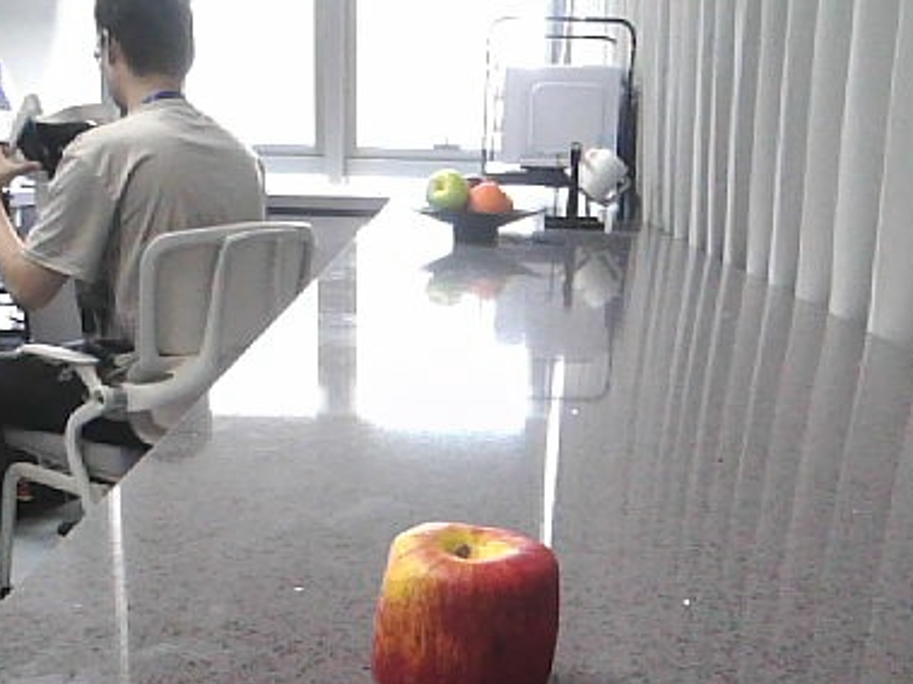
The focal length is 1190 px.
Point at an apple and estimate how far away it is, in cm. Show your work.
Location: (463, 653)
Endpoints: (375, 617), (555, 634)
Size in the image = √((555 - 375)² + (634 - 617)²) = 181 px
True size ≈ 6.2 cm
Distance from the camera = focal length × true size / size in the image = 1190 × 6.2 / 181 = 40.8 cm
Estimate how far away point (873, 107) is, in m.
1.333
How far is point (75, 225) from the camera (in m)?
2.200
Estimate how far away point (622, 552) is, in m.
0.609
